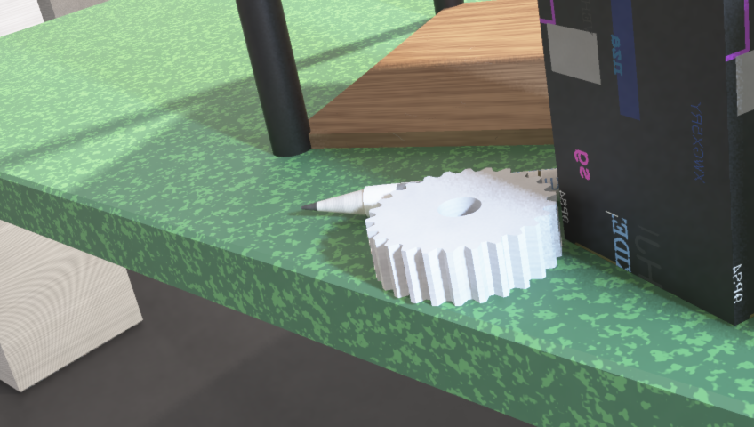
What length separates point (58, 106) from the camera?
54.9 cm

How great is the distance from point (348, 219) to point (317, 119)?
0.316 ft

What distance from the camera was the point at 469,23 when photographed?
1.708 feet

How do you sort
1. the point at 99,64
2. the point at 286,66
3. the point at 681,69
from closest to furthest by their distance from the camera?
1. the point at 681,69
2. the point at 286,66
3. the point at 99,64

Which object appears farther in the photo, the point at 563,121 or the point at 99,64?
the point at 99,64

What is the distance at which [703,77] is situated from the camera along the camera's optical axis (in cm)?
21.4

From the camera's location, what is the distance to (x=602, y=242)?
0.896ft

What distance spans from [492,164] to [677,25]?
14.4cm

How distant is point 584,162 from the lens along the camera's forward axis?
0.876 ft

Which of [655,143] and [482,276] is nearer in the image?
[655,143]

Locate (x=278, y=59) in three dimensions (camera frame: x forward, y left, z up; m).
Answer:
(0.386, 0.039, 0.062)

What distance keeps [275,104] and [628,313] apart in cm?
19.3

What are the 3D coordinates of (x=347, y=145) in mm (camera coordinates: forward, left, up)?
(399, 12, 28)

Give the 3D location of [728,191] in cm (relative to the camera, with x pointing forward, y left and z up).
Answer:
(22.0, -8.0, 0.5)

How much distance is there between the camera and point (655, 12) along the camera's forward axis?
22.1cm

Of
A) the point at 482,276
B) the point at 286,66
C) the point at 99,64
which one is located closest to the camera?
the point at 482,276

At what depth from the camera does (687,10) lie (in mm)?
211

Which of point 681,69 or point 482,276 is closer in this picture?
point 681,69

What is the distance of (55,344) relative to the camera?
1480mm

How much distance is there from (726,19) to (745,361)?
0.078m

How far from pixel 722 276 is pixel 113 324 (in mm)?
1419

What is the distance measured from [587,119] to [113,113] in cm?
32.4

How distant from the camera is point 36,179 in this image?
43.8 cm
